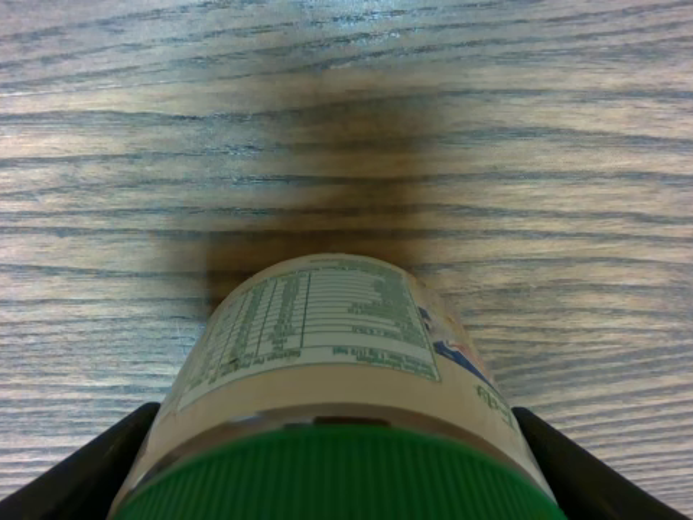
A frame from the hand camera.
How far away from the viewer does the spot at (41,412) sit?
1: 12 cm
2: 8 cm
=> 1
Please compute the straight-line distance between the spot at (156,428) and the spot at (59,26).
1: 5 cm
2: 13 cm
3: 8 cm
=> 3
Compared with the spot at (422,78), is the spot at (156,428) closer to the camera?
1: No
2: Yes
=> 2
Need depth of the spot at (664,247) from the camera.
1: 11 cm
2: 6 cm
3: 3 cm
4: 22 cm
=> 1
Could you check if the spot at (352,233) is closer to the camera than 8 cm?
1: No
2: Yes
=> 1
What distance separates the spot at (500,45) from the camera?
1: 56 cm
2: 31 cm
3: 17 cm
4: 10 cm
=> 4
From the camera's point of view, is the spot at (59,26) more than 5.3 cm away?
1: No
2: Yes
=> 2
